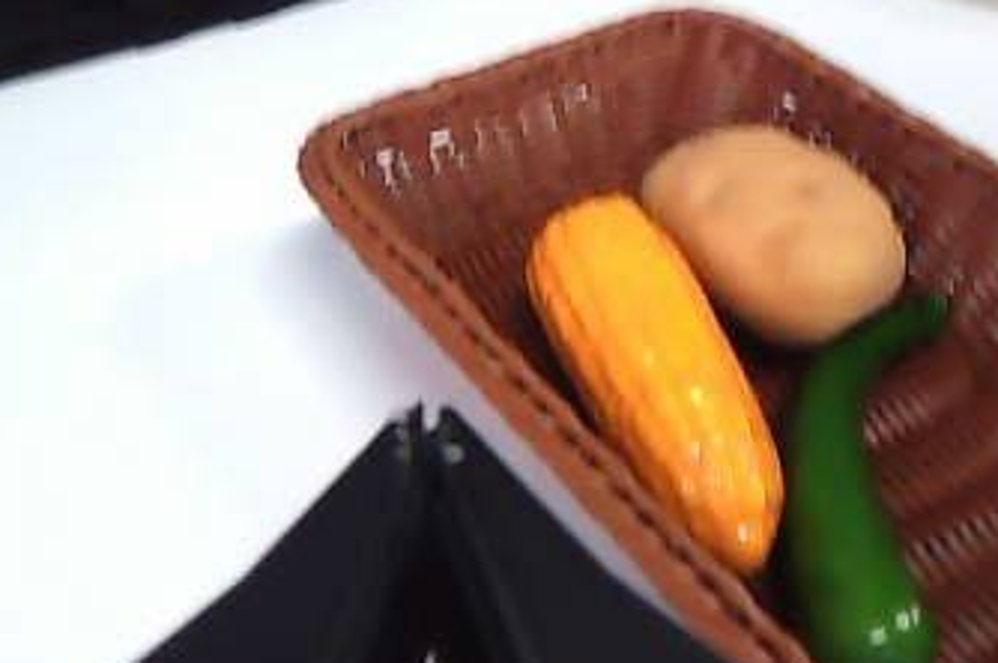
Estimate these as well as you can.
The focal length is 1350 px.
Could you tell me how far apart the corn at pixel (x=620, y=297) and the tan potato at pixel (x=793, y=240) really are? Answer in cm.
5.5 centimeters
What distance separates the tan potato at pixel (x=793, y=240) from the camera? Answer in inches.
15.7 inches
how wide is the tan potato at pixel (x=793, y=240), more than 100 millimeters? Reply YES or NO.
NO
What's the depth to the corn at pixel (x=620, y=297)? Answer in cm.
39.2 centimeters
